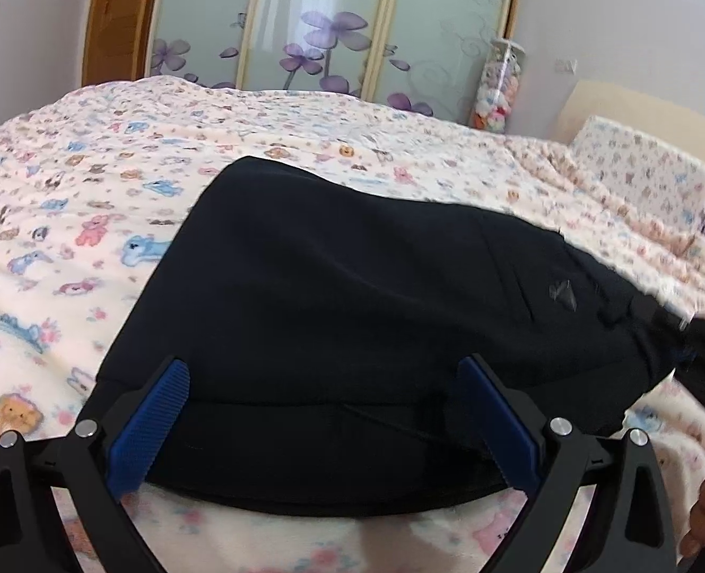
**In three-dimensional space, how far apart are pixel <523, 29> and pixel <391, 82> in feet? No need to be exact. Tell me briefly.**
I'd say 4 feet.

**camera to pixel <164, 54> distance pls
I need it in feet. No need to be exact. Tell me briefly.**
That's 5 feet.

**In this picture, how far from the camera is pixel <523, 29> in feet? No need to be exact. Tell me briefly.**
Maybe 5 feet.

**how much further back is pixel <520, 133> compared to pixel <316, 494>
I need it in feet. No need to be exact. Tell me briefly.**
It's 5 feet farther away.

